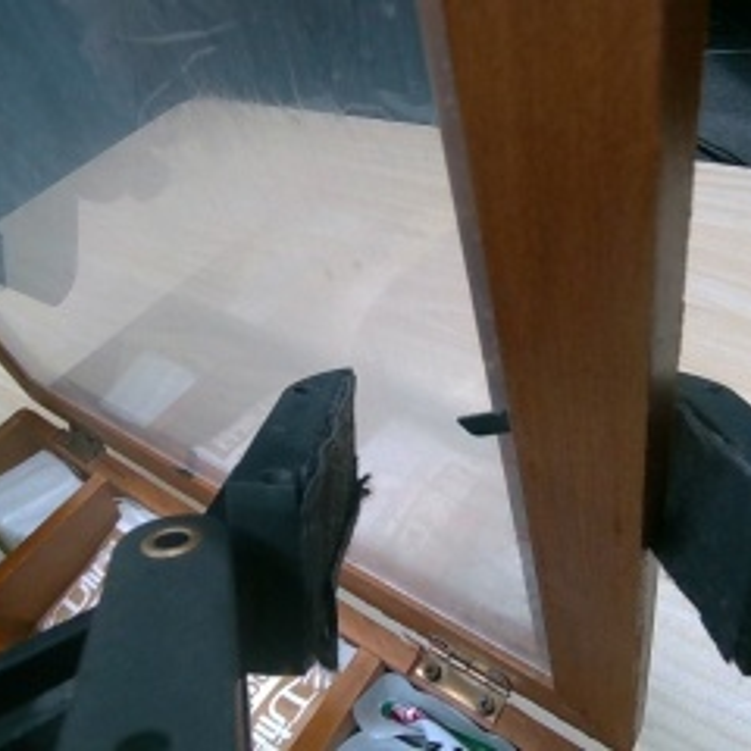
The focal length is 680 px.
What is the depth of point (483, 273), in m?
0.067
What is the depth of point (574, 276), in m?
0.061
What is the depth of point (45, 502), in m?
0.249
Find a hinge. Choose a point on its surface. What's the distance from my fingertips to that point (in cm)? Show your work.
Where the fingertips would meet: at (494, 414), depth ≈ 11.2 cm
Hinge: at (461, 680), depth ≈ 17.1 cm
Forward = object depth - fingertip depth = 17.1 - 11.2 = 5.9 cm
Right of the fingertips ≈ -0.3 cm
Down from the fingertips ≈ 7.0 cm
Straight-line distance = sqrt(forward^2 + right^2 + down^2) = sqrt(5.9^2 + (-0.3)^2 + 7.0^2) = 9.2 cm
